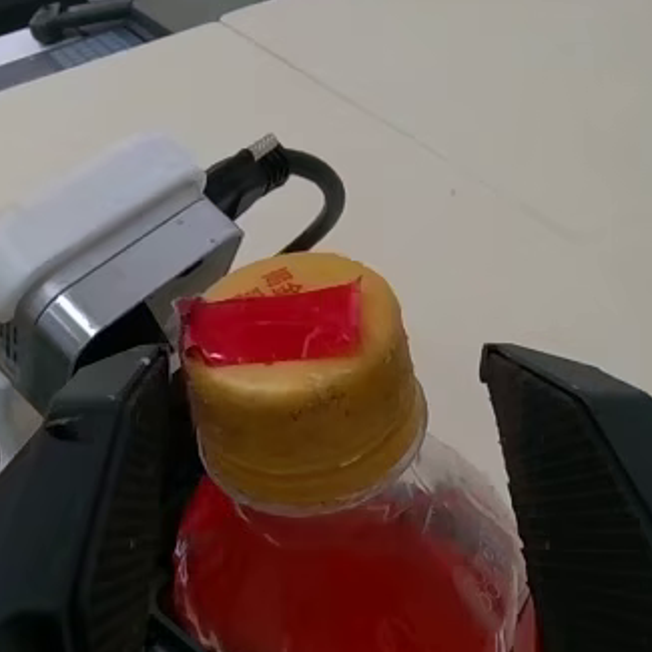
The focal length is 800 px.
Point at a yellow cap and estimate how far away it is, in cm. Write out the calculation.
Pixel: (301, 434)
Endpoints: (193, 410), (408, 353)
Span in the image = sqrt((408 - 193)^2 + (410 - 353)^2) = 222 px
True span ≈ 2.6 cm
Depth = focal length * true span / span in the image = 800 * 2.6 / 222 = 9.4 cm
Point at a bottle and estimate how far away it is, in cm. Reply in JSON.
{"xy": [350, 572], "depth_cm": 10.8}
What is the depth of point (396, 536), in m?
0.108
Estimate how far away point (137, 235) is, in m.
0.133
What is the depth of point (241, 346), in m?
0.092
